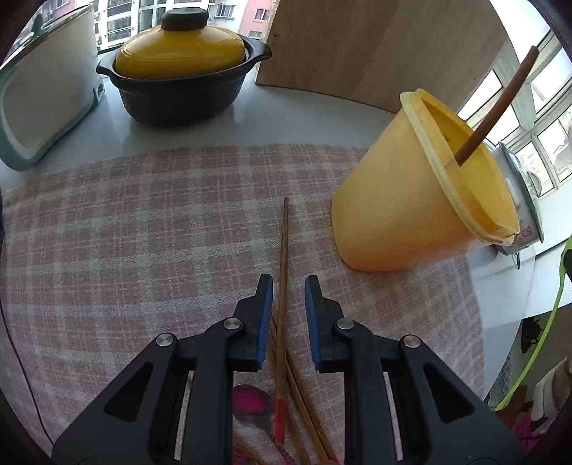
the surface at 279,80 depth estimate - 11 inches
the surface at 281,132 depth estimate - 10 inches
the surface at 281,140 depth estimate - 10 inches
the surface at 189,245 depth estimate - 6 inches
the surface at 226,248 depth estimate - 7 inches
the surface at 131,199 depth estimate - 6 inches
